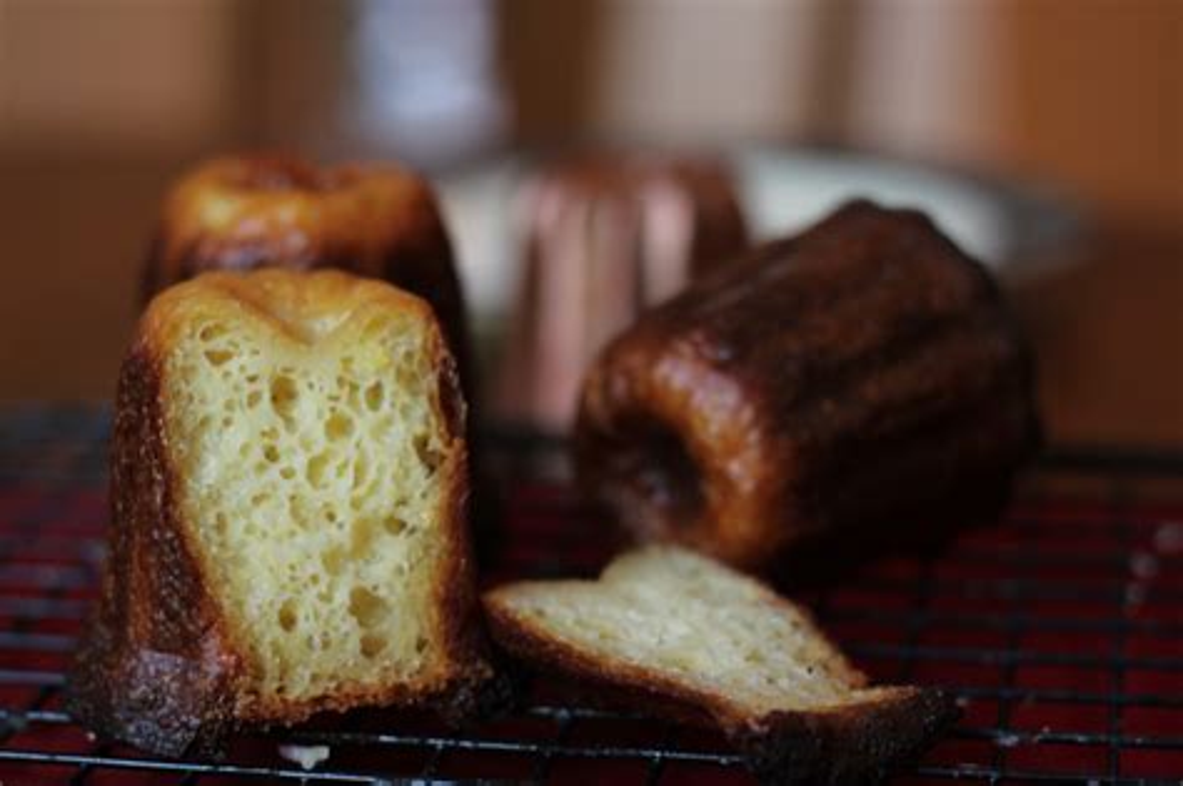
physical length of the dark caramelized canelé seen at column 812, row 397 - 2.2 inches
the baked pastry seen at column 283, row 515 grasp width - 2.1 inches
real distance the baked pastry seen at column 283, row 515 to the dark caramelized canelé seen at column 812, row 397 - 2.9 inches
